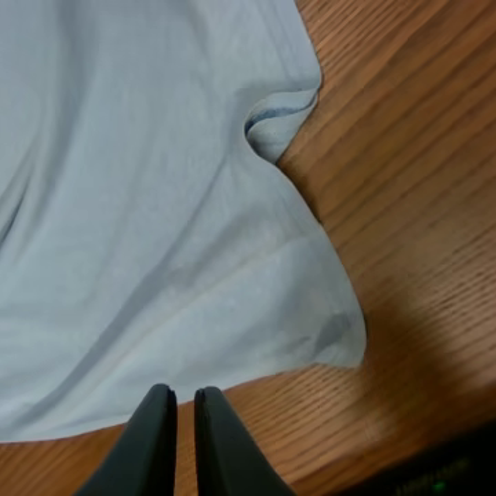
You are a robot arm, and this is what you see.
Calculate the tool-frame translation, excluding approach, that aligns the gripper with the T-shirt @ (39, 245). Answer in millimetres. 94 millimetres left; 48 millimetres down
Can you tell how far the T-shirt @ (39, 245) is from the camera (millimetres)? 288 millimetres
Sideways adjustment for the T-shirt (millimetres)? 94 millimetres left
